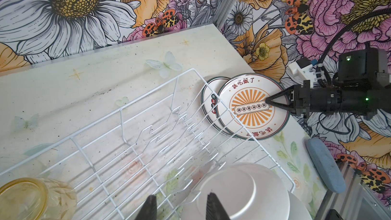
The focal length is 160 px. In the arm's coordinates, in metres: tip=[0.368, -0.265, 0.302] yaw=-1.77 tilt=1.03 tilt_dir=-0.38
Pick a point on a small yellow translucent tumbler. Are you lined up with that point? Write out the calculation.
Small yellow translucent tumbler: at (28, 207)
Where the gripper would land if it went straight down: (140, 213)
Error right in the picture ≈ -0.145 m
Error up in the picture ≈ 0.005 m
Picture right, in the arm's axes = (cos(yaw), sin(yaw)) = (cos(-1.77), sin(-1.77)) = (-0.198, -0.980)
Picture up, in the arm's axes = (-sin(yaw), cos(yaw)) = (0.980, -0.198)
Move = error right × picture right + error up × picture up = -0.145 × (-0.198, -0.980) + 0.005 × (0.980, -0.198) = (0.034, 0.141) m
New position = tip + move = (0.368, -0.265) + (0.034, 0.141) = (0.402, -0.124) m
Length of the move = √(0.034² + 0.141²) = 0.145 m
Lined up (within 0.02 m)? 0.145 ≥ 0.02, so no
